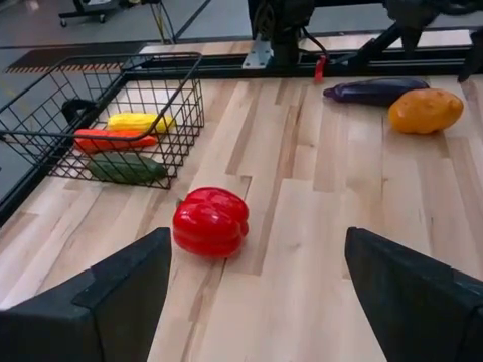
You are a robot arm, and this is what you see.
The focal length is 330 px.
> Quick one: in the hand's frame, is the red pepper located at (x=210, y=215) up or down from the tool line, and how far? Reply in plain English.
The up/down move of the end effector in its own frame that lines it up with the red pepper located at (x=210, y=215) is 9.8 cm down.
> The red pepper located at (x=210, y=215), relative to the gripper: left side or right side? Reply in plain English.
In the photo, the red pepper located at (x=210, y=215) is found to the left of the gripper.
